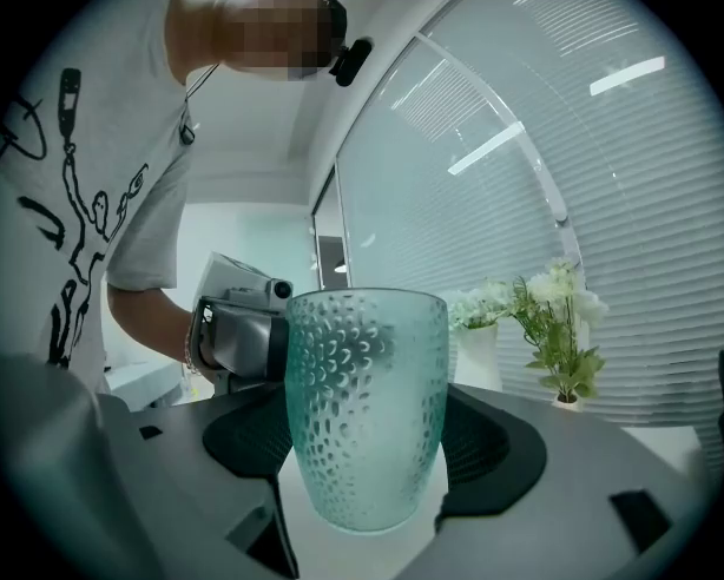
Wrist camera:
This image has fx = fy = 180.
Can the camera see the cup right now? yes
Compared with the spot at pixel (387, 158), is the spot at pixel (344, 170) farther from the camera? yes
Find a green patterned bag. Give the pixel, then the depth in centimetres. This image doesn't seem to have a green patterned bag in it.
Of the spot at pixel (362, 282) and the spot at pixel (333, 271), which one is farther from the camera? Depth comparison of the spot at pixel (333, 271) and the spot at pixel (362, 282): the farther is the spot at pixel (333, 271).
